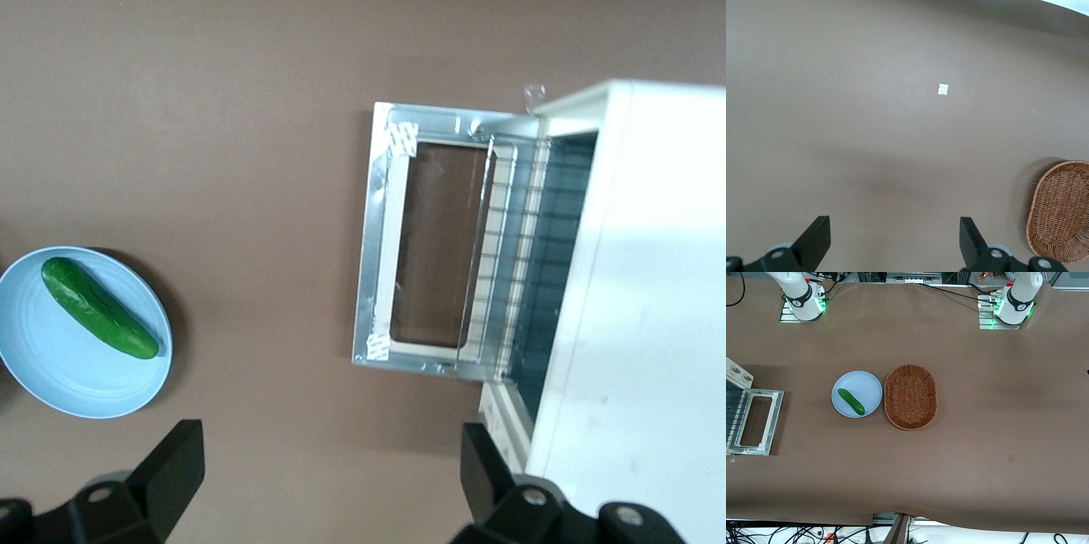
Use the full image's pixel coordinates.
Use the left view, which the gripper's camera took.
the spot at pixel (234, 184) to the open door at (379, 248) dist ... 18 centimeters
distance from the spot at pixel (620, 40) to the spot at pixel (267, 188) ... 40 centimeters
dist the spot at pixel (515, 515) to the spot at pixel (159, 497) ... 9 centimeters
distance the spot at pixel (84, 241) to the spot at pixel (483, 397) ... 51 centimeters
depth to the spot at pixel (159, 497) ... 11 centimeters
